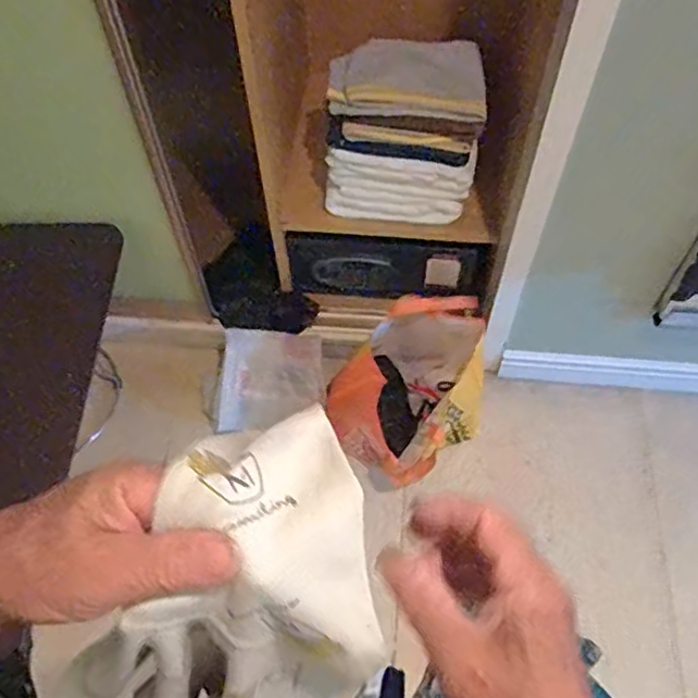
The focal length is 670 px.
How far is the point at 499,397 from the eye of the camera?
1558mm

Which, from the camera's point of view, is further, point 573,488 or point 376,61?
point 573,488

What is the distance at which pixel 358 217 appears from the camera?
139.7cm

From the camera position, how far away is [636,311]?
1.34 metres

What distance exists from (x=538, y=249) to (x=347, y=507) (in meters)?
1.03

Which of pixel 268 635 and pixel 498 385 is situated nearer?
pixel 268 635

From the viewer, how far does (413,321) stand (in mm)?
1384

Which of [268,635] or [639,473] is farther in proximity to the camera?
[639,473]

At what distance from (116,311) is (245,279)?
295mm

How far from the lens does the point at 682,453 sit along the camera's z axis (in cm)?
145.5

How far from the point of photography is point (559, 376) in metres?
1.54

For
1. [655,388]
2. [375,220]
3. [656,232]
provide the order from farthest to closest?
[655,388] → [375,220] → [656,232]

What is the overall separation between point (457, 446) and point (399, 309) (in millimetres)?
376

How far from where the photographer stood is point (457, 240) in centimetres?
141.6

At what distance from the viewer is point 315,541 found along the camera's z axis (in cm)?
31.5

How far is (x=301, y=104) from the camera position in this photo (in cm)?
128.8

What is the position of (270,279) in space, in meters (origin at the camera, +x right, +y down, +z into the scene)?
(-0.182, -0.160, 1.548)

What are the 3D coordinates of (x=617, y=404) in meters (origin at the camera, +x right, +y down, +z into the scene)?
(0.615, 0.128, 1.535)

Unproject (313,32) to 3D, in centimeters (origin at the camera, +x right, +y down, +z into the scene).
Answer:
(-6.4, -57.5, 121.4)

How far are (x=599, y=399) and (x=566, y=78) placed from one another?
2.738 feet

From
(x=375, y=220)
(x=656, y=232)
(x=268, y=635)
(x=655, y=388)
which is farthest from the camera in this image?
(x=655, y=388)

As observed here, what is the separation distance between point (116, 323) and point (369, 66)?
784mm

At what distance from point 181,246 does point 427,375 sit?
622 millimetres
